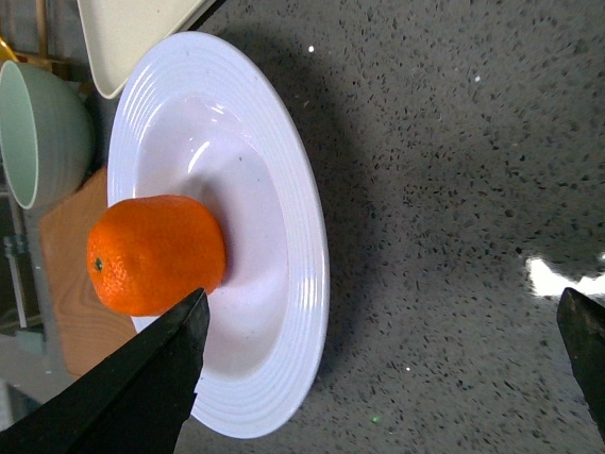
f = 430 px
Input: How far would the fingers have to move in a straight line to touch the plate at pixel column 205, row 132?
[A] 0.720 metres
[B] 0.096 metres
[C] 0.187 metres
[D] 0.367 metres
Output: C
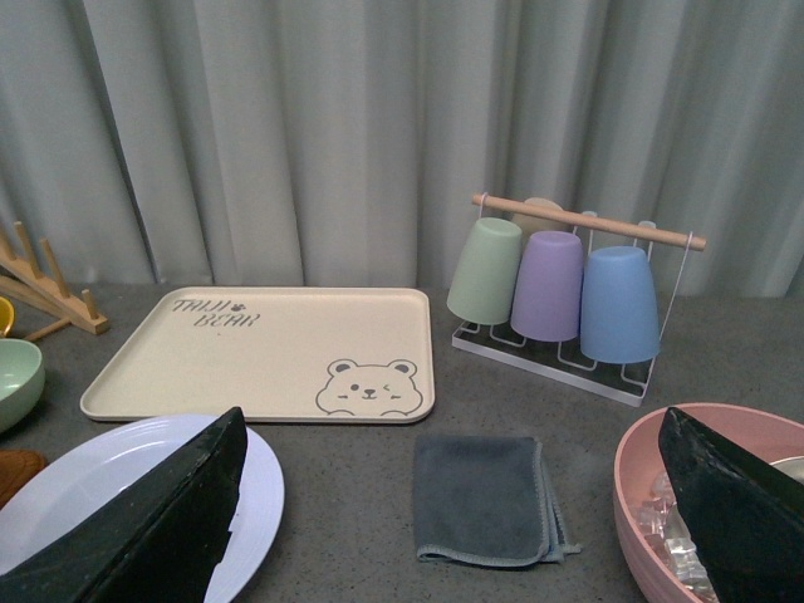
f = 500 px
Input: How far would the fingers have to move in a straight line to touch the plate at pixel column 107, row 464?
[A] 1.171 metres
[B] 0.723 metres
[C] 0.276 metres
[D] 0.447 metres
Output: D
